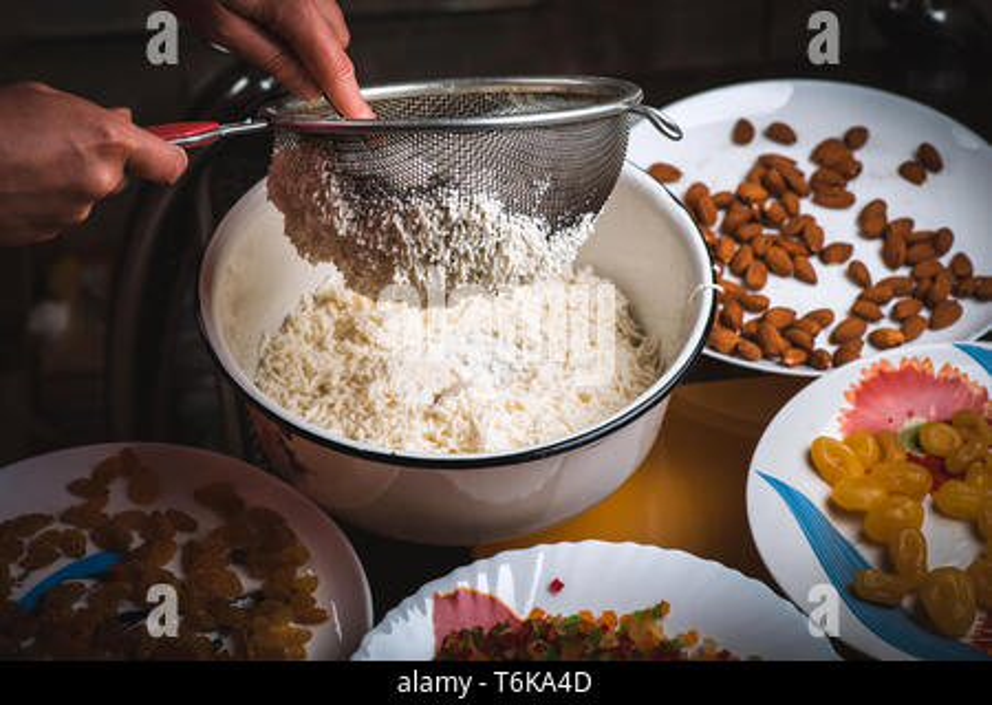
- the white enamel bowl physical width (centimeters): 22
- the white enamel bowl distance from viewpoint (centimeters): 61
